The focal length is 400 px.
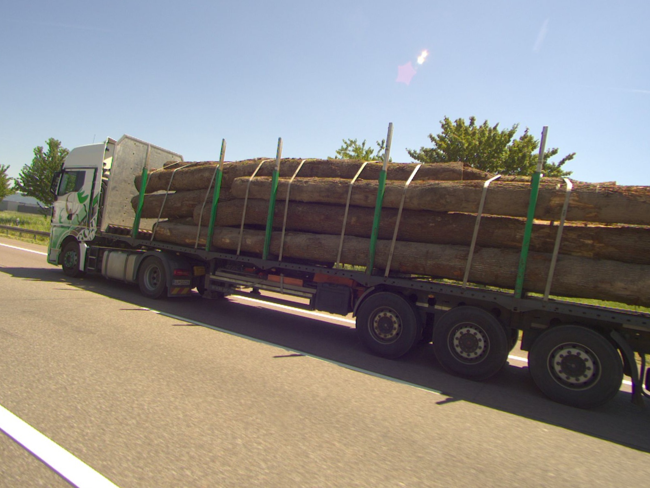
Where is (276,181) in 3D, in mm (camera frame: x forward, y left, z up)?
(7853, 950, 1178)

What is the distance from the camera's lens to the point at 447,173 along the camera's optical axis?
6.70 meters

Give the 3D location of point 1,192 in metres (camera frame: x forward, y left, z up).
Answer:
(42.47, 34.99, 5.34)

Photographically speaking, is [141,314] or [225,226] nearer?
[141,314]

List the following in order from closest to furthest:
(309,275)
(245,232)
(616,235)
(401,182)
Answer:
(616,235) → (401,182) → (309,275) → (245,232)

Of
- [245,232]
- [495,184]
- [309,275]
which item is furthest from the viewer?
[245,232]

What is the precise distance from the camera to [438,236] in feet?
20.7

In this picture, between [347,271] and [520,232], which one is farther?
[347,271]

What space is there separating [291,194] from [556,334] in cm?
490

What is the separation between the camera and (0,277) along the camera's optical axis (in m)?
9.02

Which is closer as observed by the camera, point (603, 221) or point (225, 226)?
point (603, 221)

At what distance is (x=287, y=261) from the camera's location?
29.0 feet

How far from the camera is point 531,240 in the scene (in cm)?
593

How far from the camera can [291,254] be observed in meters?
7.61

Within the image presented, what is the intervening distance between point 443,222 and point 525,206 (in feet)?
3.69

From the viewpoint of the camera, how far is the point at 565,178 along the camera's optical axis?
663 centimetres

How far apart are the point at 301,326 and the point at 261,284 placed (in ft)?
4.11

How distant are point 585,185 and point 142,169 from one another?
9465 mm

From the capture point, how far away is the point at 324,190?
7279mm

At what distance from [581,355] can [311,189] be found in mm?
4807

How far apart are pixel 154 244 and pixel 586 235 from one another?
8448 mm

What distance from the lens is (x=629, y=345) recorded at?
4994 millimetres

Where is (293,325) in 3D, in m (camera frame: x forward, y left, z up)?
(8.29, 0.65, -1.64)
